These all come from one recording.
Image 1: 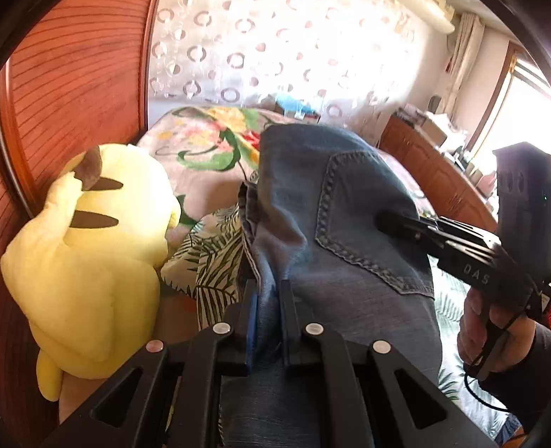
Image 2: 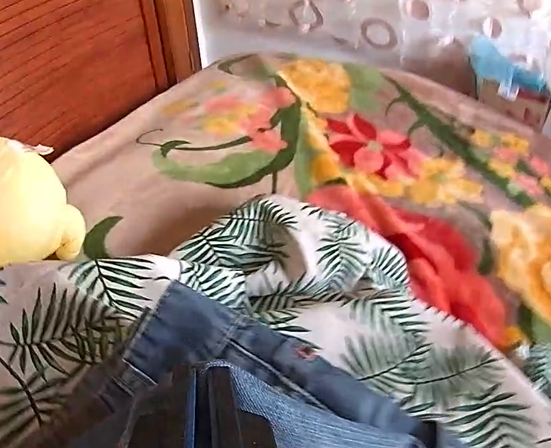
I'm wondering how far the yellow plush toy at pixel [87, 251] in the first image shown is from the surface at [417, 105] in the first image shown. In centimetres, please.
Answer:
262 centimeters
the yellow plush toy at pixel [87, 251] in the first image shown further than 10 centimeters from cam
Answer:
yes
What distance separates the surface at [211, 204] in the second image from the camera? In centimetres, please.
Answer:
65 centimeters
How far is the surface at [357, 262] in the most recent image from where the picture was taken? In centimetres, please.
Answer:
51 centimeters
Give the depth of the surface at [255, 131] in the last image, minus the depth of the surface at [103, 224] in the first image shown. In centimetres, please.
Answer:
60 centimeters
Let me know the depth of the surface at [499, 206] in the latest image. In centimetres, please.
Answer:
76 centimeters
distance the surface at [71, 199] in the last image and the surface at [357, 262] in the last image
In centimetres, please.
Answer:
47 centimeters
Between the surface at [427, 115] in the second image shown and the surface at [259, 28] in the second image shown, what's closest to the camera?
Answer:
the surface at [427, 115] in the second image shown
